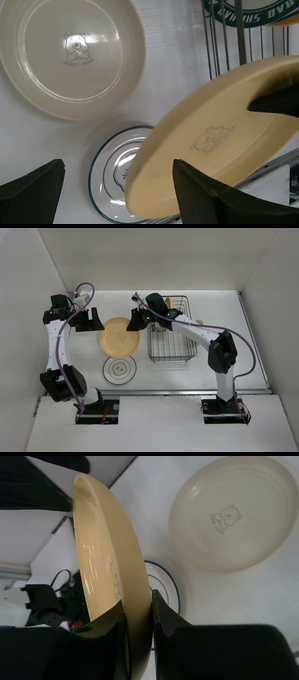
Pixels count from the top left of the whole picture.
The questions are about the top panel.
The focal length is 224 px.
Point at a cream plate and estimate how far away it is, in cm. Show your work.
Pixel: (72, 56)
Opposite edges: (1, 60), (144, 60)
Size in pixels = 144 − 1 = 143 px
Actual size ≈ 19.1 cm
Depth = focal length × actual size ÷ size in pixels = 224 × 19.1 ÷ 143 = 29.9 cm
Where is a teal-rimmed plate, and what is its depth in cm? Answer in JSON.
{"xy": [249, 9], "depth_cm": 32.5}
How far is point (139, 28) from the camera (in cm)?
32.4
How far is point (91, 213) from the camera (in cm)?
38.2
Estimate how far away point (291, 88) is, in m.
0.17
